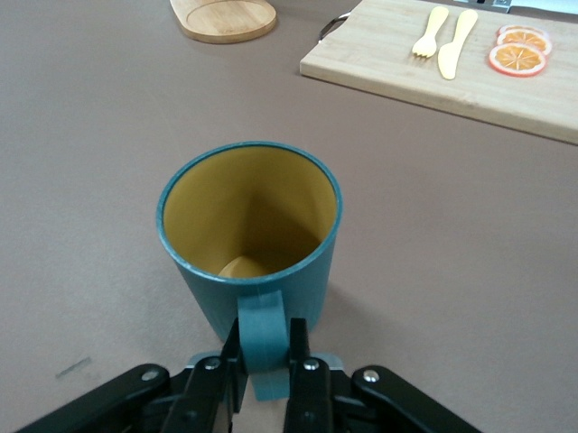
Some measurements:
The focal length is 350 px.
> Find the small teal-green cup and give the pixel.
(250, 253)
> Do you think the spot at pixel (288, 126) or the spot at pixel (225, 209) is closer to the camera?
The spot at pixel (225, 209).
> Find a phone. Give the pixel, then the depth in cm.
I can't find the phone in this picture.
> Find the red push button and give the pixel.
I can't spot any red push button.
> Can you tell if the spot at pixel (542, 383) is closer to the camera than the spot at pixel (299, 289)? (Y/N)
N.
